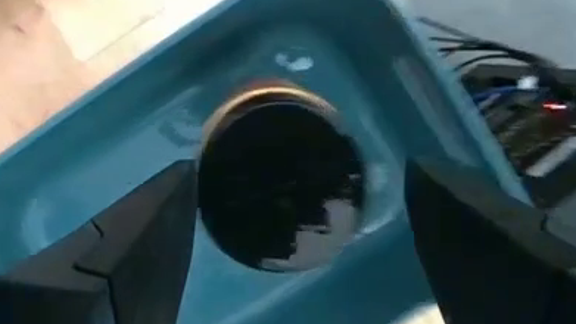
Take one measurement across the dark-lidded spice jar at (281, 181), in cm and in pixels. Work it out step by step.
Actual span ~ 4.5 cm
Edges: (281, 103), (281, 271)
Apparent span = 271 - 103 = 168 px
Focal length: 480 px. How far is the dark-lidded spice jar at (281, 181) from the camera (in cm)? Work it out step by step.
Depth = focal length * actual span / apparent span = 480 * 4.5 / 168 = 12.9 cm
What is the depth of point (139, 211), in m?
0.079
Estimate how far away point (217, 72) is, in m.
0.215
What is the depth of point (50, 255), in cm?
6.4
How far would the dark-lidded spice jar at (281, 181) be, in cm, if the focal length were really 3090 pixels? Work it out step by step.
Depth = focal length * actual span / apparent span = 3090 * 4.5 / 168 = 82.8 cm
